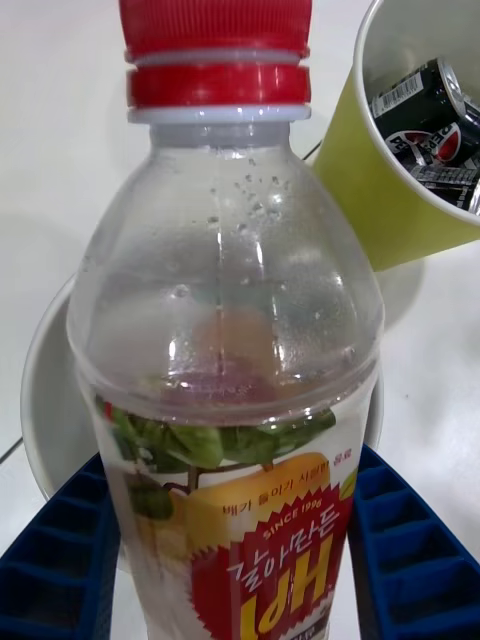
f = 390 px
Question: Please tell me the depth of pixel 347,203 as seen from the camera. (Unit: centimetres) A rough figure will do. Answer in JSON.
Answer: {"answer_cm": 34}

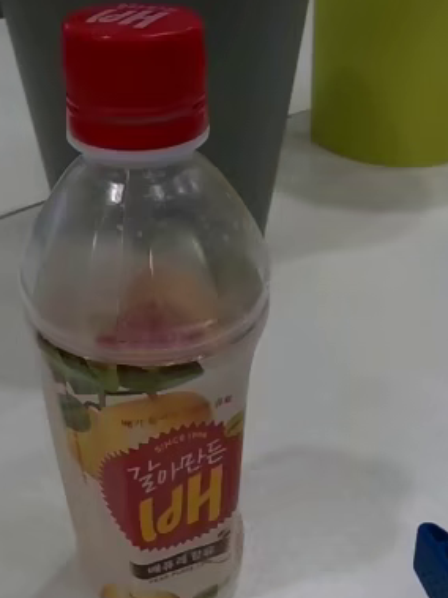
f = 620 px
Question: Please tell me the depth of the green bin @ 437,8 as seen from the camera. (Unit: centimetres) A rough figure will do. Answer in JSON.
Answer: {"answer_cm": 51}

